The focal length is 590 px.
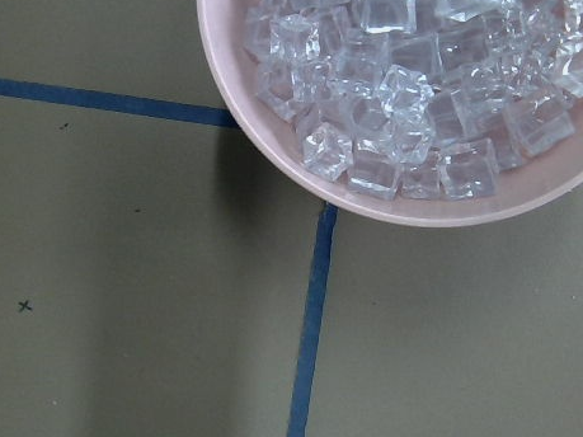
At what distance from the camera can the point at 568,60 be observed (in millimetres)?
281

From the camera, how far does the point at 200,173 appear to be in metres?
0.351

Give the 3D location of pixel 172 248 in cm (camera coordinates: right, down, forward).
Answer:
(-7.1, 1.8, 35.2)

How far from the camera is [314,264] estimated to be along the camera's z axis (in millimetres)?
348

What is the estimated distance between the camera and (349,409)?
0.347m

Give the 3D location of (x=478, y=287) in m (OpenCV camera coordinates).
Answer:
(0.110, 0.041, 0.345)

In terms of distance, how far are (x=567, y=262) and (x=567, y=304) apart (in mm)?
25

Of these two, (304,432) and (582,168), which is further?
(304,432)

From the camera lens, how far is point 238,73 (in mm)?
273

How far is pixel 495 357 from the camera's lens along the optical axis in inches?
13.54

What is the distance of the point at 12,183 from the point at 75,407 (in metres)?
0.139

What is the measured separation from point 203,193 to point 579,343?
0.782ft

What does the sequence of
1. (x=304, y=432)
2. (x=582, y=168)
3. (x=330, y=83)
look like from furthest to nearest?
1. (x=304, y=432)
2. (x=330, y=83)
3. (x=582, y=168)

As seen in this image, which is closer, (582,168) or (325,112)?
(582,168)

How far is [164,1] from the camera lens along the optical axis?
35.3 centimetres

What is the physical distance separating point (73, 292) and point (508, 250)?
10.23 inches

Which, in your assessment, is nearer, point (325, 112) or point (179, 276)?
point (325, 112)

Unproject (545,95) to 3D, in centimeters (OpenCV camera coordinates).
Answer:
(12.4, -6.0, 28.4)

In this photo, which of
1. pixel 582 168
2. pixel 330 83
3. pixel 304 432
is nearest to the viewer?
pixel 582 168

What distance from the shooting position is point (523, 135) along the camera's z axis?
11.23 inches

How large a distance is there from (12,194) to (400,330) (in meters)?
0.246

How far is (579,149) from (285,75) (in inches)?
5.59

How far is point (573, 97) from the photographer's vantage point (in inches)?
11.09
